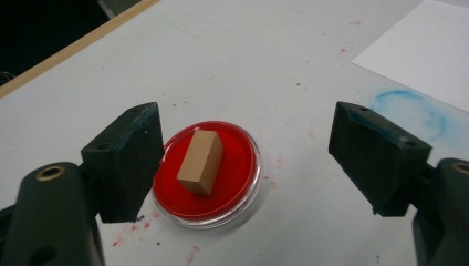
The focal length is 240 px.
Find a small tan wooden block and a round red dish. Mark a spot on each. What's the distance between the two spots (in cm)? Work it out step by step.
Small tan wooden block: pixel (197, 173), depth ≈ 14.0 cm
Round red dish: pixel (190, 207), depth ≈ 15.4 cm
Difference across the image ≈ 2.5 cm
Depth difference = 15.4 - 14.0 = 1.4 cm
Straight-line distance = √(difference across the image² + depth difference²) = √(2.5² + 1.4²) = 2.9 cm
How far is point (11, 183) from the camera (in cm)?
22.4
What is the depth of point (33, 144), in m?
0.251
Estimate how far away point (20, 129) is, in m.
0.273
